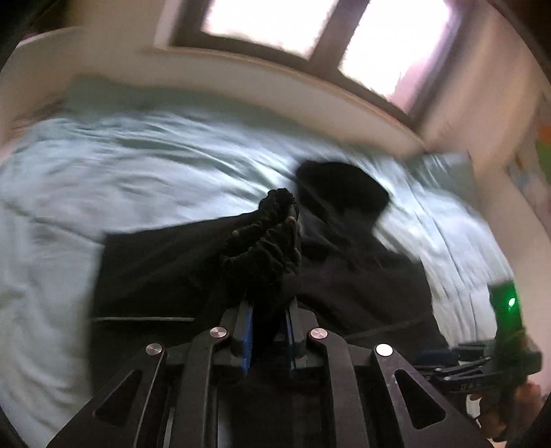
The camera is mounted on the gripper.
Looking at this photo, is the spot at pixel (273, 286) or the spot at pixel (378, 231) farther from where the picture was taken?

It would be the spot at pixel (378, 231).

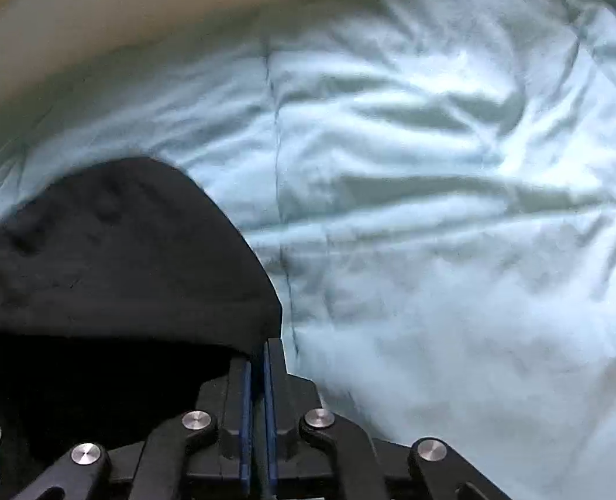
Looking at this photo, is the spot at pixel (468, 145) or the spot at pixel (496, 292) farther from where the picture was taken?

It would be the spot at pixel (468, 145).

